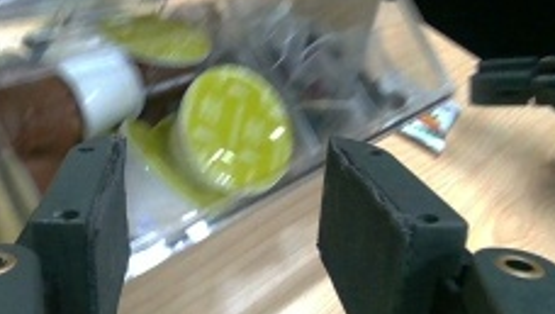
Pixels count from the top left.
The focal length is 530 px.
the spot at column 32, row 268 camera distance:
0.067 m
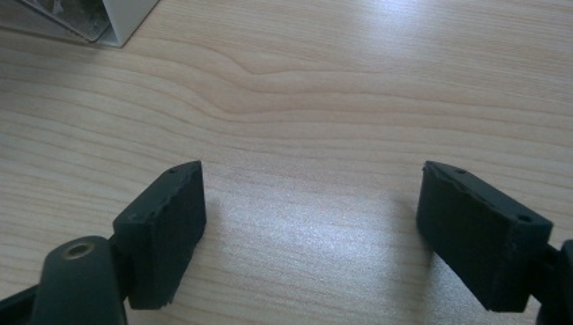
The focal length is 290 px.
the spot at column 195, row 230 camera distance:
0.083 m
